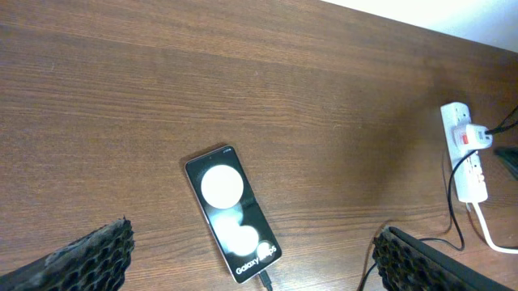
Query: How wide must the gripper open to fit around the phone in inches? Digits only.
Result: 2.7
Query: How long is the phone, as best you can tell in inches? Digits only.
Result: 6.5
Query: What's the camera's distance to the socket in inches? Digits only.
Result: 20.2
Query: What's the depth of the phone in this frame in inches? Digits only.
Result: 13.4
